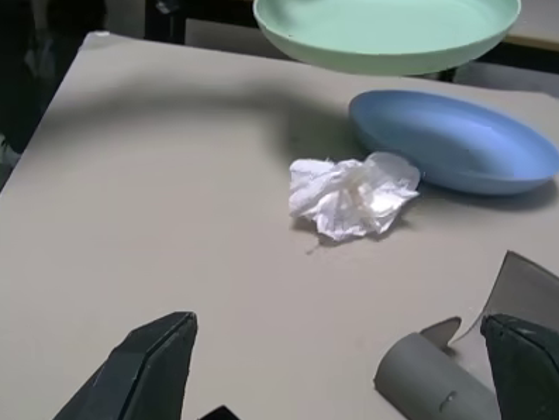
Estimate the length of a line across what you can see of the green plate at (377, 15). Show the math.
Physical span ≈ 18.2 cm
Opposite edges: (253, 10), (514, 21)
Apparent span = √((514 - 253)² + (21 - 10)²) = 261 px
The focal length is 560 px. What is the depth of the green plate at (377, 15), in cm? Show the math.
Depth = focal length × physical span / apparent span = 560 × 18.2 / 261 = 39.0 cm
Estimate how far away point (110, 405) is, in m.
0.088
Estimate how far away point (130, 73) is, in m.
0.511
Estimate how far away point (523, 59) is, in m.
1.165
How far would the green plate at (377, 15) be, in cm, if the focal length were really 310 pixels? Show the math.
Depth = focal length × physical span / apparent span = 310 × 18.2 / 261 = 21.6 cm
